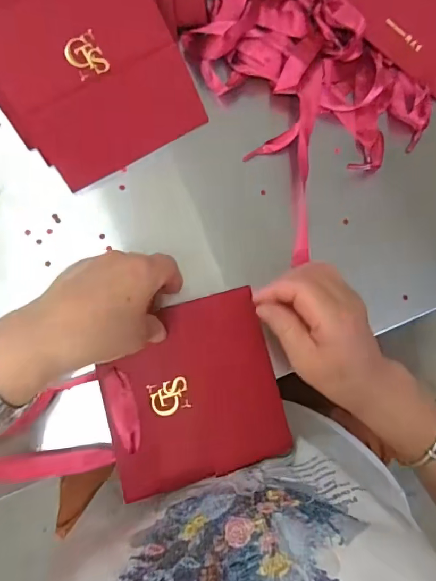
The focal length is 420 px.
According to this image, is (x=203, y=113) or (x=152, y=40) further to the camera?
(x=203, y=113)

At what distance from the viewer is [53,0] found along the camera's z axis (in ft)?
1.050

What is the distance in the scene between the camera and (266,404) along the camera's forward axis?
358 mm

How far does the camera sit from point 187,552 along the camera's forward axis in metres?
0.283

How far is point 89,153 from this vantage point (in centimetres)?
36.8

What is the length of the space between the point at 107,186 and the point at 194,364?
0.174 meters

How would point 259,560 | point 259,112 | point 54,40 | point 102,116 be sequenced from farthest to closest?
point 259,112 → point 102,116 → point 54,40 → point 259,560

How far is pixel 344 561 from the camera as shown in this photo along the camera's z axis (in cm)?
23.2

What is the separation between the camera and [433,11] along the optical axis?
357 millimetres

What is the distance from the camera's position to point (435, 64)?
0.374 meters

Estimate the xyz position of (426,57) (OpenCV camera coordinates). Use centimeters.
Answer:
(19.7, -22.0, 37.3)

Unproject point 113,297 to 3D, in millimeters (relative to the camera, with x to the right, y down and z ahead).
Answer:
(-66, 3, 274)

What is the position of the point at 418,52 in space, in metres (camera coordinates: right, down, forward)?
(0.189, -0.225, 0.373)

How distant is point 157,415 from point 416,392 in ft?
0.668

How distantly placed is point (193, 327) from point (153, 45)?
0.784ft

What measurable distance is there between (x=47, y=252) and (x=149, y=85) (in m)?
0.169

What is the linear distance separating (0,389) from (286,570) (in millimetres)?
186

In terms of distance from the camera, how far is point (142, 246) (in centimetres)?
39.2

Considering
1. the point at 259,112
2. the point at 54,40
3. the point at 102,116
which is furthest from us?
the point at 259,112

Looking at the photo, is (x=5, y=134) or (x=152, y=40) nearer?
(x=152, y=40)

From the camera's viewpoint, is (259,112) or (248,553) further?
(259,112)

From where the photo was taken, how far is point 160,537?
303mm

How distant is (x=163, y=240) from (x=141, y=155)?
8.0 cm
